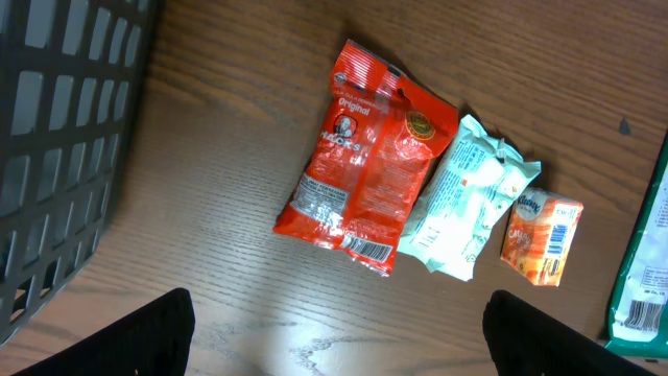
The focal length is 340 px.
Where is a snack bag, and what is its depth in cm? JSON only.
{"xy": [390, 124], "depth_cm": 25.8}
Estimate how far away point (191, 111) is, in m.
0.277
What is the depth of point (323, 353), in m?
0.337
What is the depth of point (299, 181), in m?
0.296
